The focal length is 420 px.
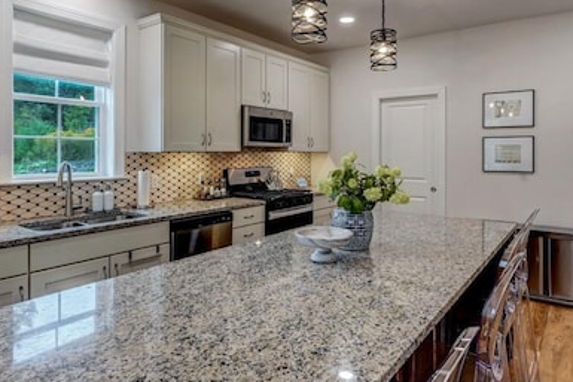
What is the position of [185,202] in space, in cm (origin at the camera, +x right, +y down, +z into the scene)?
(-93, 10, 386)

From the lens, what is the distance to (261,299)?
1.37 metres

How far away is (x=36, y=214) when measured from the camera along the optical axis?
294cm

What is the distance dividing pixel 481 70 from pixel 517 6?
743 millimetres

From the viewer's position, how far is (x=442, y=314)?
128 cm

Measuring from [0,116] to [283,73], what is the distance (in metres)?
2.77

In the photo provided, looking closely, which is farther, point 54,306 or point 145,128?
point 145,128

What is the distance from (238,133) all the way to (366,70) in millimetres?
1995

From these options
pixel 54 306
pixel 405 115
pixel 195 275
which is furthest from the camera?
pixel 405 115

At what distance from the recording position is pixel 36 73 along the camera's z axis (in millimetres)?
2933

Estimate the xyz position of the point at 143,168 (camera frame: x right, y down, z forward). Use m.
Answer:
(-1.24, -0.21, 3.63)

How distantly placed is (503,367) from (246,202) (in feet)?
8.37

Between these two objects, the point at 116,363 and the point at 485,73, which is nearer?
the point at 116,363

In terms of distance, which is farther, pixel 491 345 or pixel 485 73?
pixel 485 73

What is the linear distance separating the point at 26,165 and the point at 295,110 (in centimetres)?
282

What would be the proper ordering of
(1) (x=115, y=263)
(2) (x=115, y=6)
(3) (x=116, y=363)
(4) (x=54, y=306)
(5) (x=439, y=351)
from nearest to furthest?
1. (3) (x=116, y=363)
2. (4) (x=54, y=306)
3. (5) (x=439, y=351)
4. (1) (x=115, y=263)
5. (2) (x=115, y=6)

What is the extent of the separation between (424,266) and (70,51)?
292cm

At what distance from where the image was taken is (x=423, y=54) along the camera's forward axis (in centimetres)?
466

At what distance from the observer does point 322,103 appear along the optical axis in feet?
17.3

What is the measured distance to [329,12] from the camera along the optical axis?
3.93 metres

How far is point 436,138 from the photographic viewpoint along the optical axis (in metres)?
4.66

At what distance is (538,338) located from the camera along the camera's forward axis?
126 inches

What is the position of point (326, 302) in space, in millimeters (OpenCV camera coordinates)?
(128, 350, 1345)
